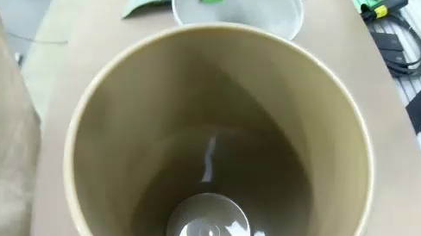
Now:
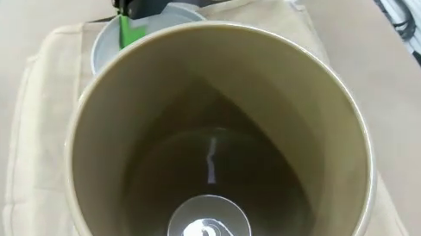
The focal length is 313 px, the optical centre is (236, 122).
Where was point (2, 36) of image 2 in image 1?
[77, 66]
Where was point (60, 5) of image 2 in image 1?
[125, 45]
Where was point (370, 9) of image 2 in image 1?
[374, 60]
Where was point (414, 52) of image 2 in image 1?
out of view
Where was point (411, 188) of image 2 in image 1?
[376, 211]
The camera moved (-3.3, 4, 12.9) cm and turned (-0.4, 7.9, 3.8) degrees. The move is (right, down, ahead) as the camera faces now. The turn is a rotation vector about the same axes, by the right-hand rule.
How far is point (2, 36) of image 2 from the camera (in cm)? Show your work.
Same point in image 1: (77, 66)
Lens distortion: too large to triangulate
Depth by eye: about 35.6 cm
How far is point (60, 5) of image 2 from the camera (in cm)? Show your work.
Same point in image 1: (125, 45)
Lens distortion: too large to triangulate
Depth by eye: about 38.7 cm
